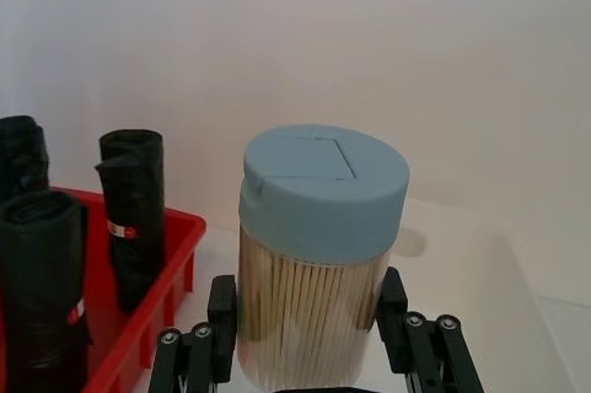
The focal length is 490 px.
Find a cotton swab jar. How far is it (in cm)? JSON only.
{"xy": [322, 199], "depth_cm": 11.2}
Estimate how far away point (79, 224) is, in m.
0.28
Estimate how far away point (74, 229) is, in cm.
27.5
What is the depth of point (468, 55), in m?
0.44
